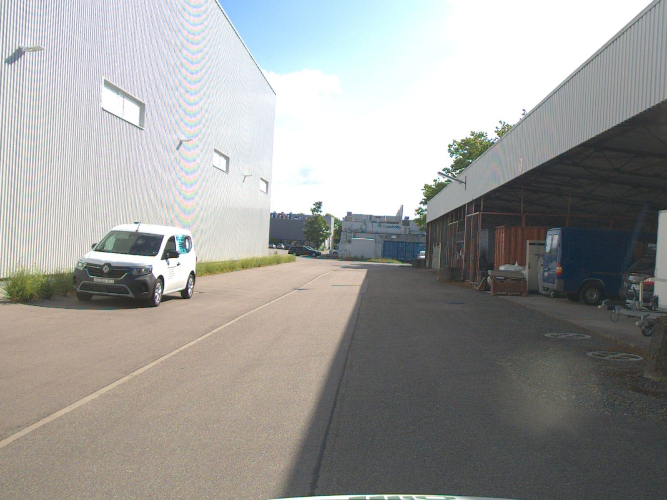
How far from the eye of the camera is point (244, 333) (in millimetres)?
12055

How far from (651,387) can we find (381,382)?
309 centimetres

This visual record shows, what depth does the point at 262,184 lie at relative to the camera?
190 ft

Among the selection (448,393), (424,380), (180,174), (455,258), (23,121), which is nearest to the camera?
(448,393)

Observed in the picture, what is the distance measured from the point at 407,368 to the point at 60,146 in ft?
52.0

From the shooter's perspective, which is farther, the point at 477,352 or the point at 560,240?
the point at 560,240

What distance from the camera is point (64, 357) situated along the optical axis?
30.0 feet

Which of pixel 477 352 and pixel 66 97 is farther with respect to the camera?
pixel 66 97

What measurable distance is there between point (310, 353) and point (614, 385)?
4.25 metres

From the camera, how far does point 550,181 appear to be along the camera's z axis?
115 feet

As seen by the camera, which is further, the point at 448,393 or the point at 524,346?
the point at 524,346

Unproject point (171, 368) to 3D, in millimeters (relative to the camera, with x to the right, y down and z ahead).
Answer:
(-2079, 1456, 8756)

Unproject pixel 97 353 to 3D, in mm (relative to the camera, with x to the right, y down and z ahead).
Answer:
(-3242, 1362, 9433)

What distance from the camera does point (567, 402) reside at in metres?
6.89

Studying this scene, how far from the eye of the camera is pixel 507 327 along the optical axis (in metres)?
13.7

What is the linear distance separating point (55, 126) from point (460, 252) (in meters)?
23.9

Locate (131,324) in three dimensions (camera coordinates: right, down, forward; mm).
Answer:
(-3661, 1300, 12453)

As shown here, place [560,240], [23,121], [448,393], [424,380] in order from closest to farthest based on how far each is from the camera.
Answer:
1. [448,393]
2. [424,380]
3. [23,121]
4. [560,240]

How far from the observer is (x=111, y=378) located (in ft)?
26.6

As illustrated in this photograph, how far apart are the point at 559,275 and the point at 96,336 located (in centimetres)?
1437

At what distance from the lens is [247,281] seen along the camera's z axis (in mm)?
27735

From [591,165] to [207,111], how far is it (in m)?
20.9

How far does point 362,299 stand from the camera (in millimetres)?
20355
